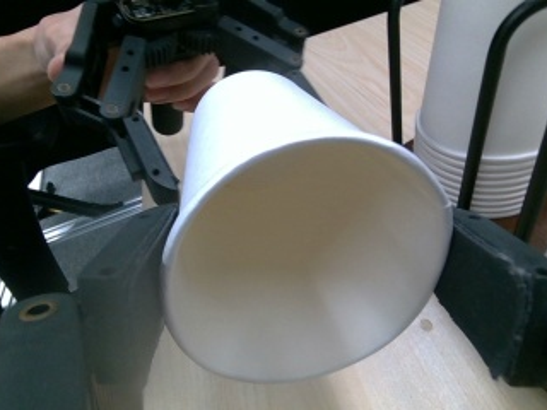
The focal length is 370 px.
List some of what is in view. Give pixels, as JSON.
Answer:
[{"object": "cup", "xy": [303, 224]}]

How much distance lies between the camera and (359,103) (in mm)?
342

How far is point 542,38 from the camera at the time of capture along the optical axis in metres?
0.15

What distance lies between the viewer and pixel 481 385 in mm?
163

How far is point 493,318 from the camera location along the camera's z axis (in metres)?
0.07

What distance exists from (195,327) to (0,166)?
0.36 metres

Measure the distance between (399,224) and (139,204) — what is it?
1.39m

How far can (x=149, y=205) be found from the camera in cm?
30.7

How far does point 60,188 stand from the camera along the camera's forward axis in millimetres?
1585

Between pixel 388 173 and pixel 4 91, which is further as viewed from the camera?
pixel 4 91

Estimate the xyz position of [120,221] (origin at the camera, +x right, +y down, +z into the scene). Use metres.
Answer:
(-0.552, 0.059, 1.334)

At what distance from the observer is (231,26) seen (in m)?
0.19

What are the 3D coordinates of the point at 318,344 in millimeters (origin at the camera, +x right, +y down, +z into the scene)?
(11, 35, 94)

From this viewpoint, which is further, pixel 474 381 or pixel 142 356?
pixel 474 381

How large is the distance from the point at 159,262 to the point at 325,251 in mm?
45

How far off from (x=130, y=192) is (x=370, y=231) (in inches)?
58.18

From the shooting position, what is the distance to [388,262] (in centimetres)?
9.3

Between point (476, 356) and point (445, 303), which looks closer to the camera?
point (445, 303)
